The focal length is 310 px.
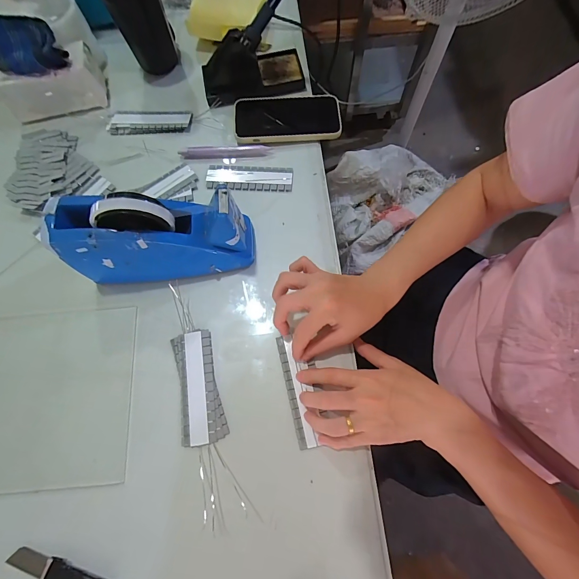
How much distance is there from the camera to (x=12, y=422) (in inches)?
14.43

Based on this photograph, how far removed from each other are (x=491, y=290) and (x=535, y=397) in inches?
5.46

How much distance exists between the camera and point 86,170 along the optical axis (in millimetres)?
469

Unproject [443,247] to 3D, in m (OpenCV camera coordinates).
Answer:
(0.189, -0.051, 0.381)

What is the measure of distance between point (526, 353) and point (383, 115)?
144.5 cm

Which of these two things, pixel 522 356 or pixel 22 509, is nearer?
pixel 522 356

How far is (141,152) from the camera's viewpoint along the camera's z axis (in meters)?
0.483

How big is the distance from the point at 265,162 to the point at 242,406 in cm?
34.1

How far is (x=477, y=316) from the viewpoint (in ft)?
1.238

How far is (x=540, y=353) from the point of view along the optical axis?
0.267 meters

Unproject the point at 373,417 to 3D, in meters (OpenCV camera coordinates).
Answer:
(0.083, 0.126, 0.308)

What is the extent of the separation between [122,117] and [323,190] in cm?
34.5

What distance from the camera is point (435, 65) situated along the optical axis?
87.3 centimetres

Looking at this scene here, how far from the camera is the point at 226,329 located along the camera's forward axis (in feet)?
1.273

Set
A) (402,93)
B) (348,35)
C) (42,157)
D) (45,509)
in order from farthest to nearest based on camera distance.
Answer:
(402,93) > (348,35) > (42,157) > (45,509)

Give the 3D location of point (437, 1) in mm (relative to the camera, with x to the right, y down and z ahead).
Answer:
(314, -613, 664)

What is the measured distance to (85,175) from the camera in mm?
466

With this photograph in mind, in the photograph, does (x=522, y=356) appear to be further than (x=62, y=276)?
No

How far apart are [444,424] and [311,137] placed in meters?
0.415

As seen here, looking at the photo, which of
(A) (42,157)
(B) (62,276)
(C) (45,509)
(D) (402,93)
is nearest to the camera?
(C) (45,509)

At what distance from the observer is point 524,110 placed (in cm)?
28.4

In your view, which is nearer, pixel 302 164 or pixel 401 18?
pixel 302 164

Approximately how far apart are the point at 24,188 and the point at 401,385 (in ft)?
1.911
